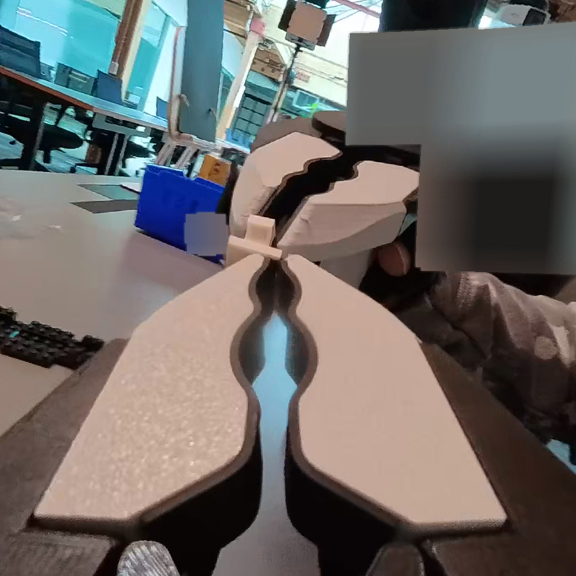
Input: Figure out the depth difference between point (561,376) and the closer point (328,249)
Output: 8 inches.
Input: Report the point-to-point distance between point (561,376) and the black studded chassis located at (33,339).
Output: 15 inches.
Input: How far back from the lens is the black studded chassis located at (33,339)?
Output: 13 inches.
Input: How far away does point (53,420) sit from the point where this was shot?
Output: 3 inches.
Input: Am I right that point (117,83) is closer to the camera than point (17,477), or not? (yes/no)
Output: No.
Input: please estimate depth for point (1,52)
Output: 129 inches.
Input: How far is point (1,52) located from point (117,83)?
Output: 55 inches.
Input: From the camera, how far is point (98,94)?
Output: 175 inches.
